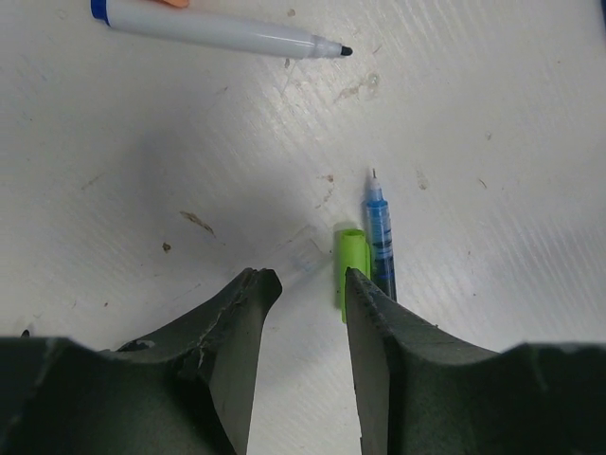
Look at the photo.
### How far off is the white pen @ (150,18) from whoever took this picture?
0.119 m

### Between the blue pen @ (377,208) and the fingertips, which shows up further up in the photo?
the blue pen @ (377,208)

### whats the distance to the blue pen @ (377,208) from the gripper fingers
0.042 m

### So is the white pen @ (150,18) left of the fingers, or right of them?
left

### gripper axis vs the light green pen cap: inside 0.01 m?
no

